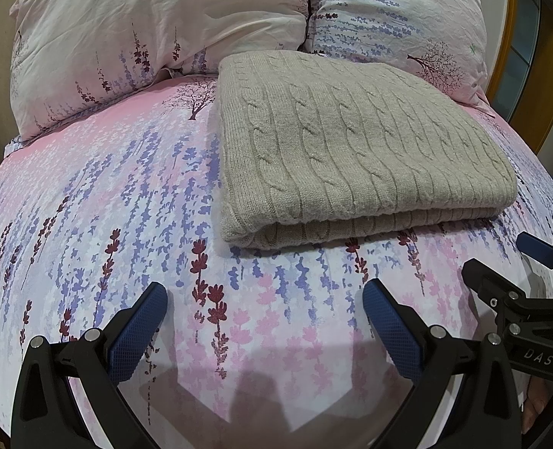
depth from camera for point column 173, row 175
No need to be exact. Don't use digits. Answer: Sixteen centimetres.
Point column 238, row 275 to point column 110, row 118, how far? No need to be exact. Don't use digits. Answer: Twenty-seven centimetres.
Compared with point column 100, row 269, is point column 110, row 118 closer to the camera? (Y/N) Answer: N.
